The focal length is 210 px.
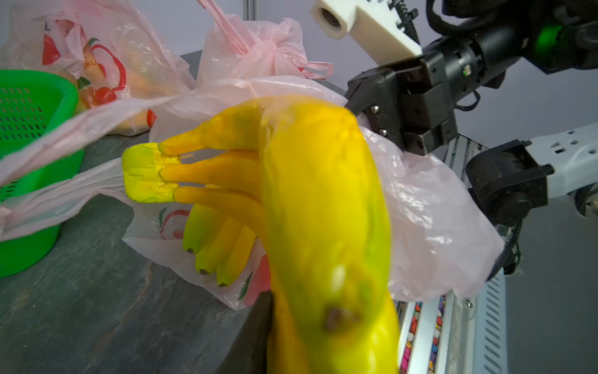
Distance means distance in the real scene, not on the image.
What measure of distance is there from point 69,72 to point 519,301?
28.42 inches

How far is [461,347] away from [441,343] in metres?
0.03

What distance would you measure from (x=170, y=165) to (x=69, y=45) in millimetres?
296

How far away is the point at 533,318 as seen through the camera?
0.30m

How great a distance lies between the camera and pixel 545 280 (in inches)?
13.62

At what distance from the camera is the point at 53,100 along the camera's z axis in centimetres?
28.8

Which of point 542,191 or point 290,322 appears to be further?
point 542,191

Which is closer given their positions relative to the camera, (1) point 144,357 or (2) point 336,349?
(2) point 336,349

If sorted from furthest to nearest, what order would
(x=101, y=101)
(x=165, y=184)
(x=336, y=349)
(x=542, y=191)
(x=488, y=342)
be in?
(x=101, y=101)
(x=488, y=342)
(x=542, y=191)
(x=165, y=184)
(x=336, y=349)

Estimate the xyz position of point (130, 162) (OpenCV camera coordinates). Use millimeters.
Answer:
(-108, -13, 132)

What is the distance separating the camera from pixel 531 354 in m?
0.28

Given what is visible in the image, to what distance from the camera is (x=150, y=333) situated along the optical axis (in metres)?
0.22

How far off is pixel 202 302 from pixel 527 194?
405 mm

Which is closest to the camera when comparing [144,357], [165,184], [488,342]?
[165,184]

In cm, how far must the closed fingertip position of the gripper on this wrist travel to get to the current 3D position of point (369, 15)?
17.8

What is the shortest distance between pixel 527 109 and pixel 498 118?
5.1 centimetres

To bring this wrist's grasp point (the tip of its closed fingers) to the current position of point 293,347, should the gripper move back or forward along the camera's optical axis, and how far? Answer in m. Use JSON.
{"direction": "back", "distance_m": 0.038}

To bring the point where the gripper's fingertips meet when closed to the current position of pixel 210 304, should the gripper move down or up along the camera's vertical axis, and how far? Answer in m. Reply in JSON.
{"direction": "down", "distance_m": 0.081}

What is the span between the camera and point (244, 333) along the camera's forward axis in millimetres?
58

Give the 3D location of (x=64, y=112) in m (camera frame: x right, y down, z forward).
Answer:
(-0.284, -0.081, 0.250)

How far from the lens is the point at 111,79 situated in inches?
12.19

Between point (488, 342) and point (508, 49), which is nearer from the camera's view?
point (508, 49)

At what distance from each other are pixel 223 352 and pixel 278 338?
21.0 cm

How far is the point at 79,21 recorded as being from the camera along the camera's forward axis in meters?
0.31

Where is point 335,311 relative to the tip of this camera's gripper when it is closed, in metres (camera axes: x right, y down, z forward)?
(0.008, -0.021, -0.044)

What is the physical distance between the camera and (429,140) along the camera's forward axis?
0.512 ft

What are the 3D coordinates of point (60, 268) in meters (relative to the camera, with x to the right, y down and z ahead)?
(-0.276, 0.090, 0.239)
